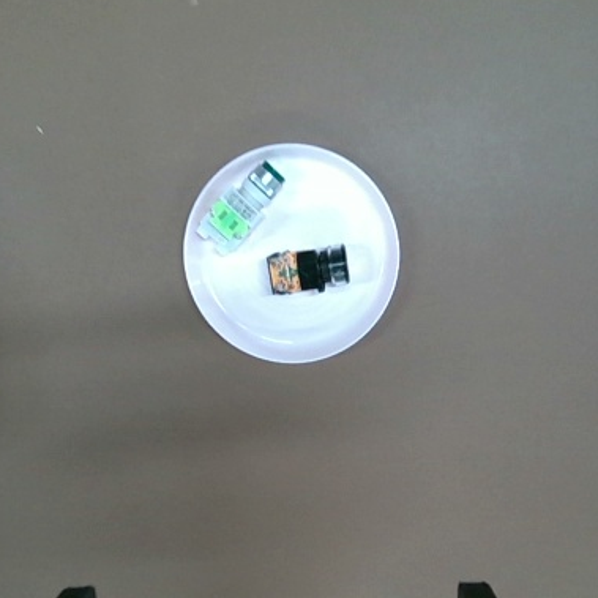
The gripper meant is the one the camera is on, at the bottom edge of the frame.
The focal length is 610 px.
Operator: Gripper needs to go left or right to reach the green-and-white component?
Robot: Left
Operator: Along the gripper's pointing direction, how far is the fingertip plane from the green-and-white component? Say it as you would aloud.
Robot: Fourteen inches
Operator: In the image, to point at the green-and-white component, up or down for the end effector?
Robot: Up
